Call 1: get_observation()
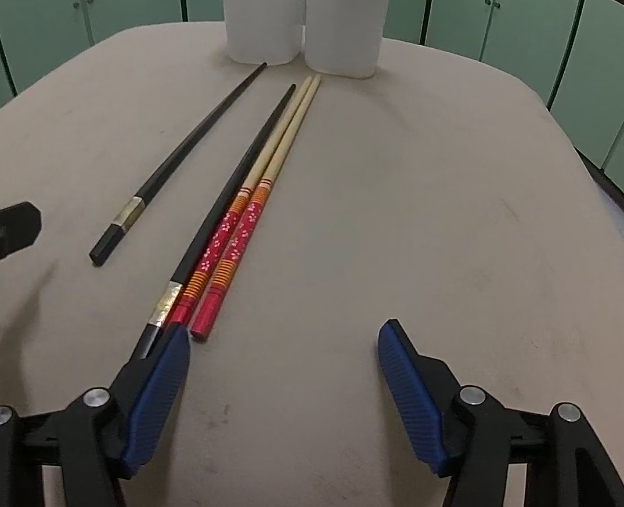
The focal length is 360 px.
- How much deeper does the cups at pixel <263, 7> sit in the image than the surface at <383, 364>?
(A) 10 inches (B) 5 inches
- (B)
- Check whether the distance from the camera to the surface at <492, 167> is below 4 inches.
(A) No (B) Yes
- (A)
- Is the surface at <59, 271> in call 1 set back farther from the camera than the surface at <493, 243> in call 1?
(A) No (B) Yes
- (A)
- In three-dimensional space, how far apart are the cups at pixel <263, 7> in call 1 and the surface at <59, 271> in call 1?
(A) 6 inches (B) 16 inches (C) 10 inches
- (C)
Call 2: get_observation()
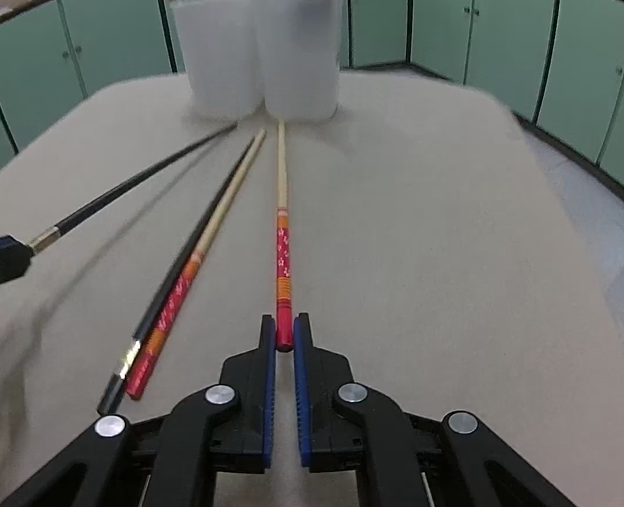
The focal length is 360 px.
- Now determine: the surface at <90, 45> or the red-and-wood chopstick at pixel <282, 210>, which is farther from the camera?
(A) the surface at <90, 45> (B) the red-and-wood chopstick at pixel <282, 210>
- (A)
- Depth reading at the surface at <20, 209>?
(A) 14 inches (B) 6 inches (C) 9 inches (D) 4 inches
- (C)
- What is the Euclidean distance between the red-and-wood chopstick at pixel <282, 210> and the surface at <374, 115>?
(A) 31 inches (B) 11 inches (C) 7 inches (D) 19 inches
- (C)
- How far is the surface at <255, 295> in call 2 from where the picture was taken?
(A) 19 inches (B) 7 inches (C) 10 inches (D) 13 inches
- (B)
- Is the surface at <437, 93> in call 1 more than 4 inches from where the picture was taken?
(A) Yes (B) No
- (A)
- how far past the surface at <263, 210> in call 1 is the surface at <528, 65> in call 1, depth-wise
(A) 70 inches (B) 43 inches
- (B)
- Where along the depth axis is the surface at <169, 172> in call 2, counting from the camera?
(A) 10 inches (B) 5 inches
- (A)
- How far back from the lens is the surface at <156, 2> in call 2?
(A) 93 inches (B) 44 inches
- (B)
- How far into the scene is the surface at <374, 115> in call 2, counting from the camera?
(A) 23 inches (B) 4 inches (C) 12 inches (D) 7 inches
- (C)
